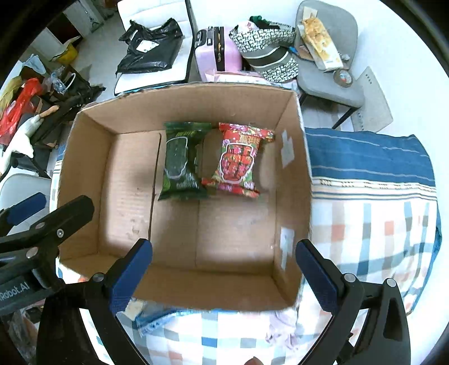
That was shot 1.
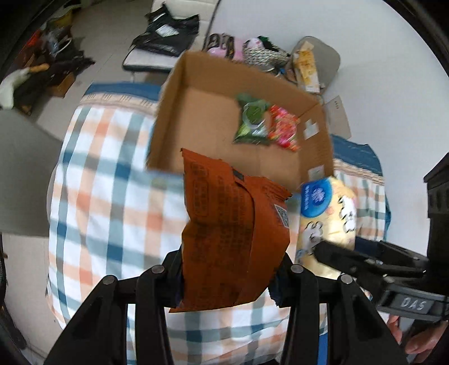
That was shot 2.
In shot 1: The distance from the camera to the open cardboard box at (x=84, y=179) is 218 millimeters.
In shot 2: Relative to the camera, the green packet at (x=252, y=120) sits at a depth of 326 millimeters.
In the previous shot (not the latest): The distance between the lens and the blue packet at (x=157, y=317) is 218 millimeters.
